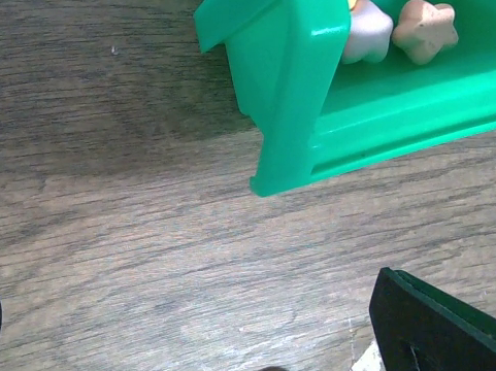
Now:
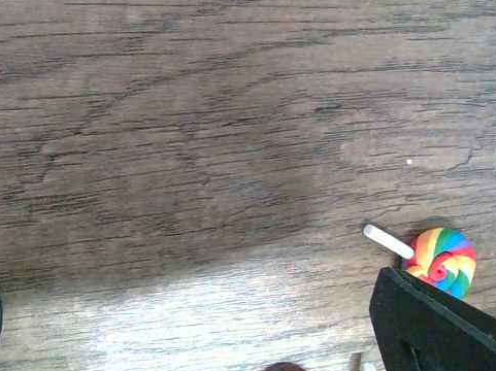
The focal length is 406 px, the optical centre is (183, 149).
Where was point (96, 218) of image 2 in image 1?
out of view
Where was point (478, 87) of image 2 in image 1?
[291, 264]
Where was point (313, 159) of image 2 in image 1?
[159, 341]
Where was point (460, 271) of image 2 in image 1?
out of view
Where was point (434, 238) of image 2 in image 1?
out of view
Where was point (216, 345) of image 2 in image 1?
out of view
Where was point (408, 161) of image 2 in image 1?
[240, 329]
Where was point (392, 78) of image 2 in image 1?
[214, 273]
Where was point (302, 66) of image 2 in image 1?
[138, 280]
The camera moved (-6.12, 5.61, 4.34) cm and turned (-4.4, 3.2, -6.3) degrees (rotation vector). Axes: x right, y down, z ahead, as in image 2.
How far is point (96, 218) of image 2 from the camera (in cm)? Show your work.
In image 1: out of view, so can't triangulate
Estimated depth ≈ 10.1 cm
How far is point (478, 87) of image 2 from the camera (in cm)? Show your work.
In image 1: (291, 264)
Lens distortion: too large to triangulate
Estimated depth ≈ 12.2 cm
